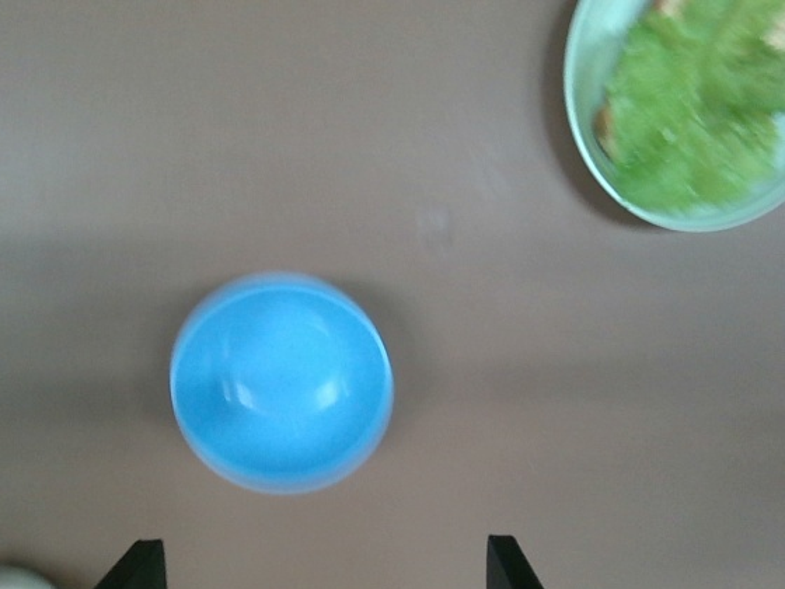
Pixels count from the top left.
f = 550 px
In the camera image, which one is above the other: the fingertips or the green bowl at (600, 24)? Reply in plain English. In the camera image, the green bowl at (600, 24) is above the fingertips.
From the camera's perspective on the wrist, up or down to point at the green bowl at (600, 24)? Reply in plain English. Camera frame says up.
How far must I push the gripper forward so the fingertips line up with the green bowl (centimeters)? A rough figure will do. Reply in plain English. 19 cm ahead.
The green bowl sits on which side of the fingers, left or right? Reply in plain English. Right, judging by the image.
